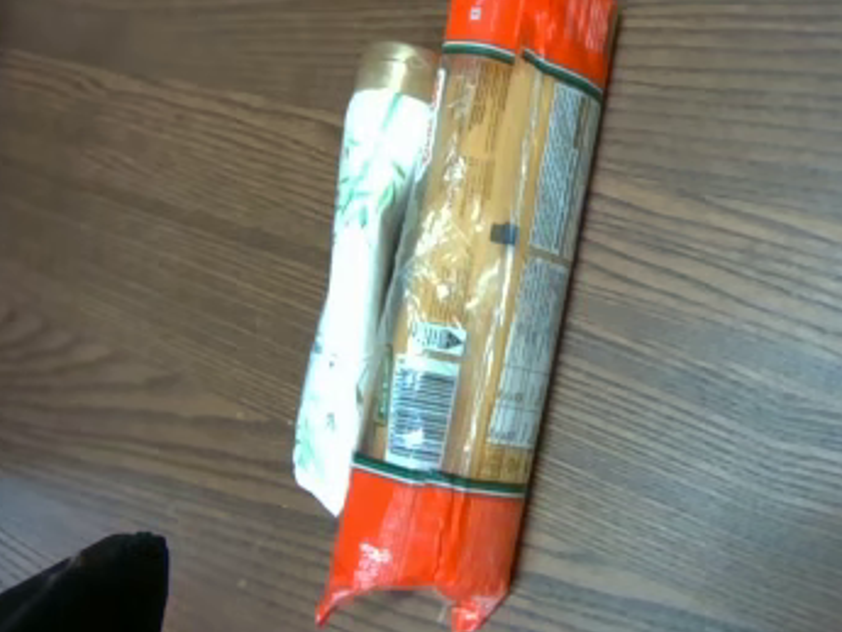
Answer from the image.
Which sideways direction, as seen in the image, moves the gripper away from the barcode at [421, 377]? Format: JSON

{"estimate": "right"}

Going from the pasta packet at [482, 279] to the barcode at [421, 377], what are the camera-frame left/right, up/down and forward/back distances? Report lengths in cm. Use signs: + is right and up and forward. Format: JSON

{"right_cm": -2.4, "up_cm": -4.0, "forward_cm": -1.0}

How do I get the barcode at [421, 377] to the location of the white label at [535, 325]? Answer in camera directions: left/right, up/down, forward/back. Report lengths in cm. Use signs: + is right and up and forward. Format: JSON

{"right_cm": 4.6, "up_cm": 2.0, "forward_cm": 2.2}

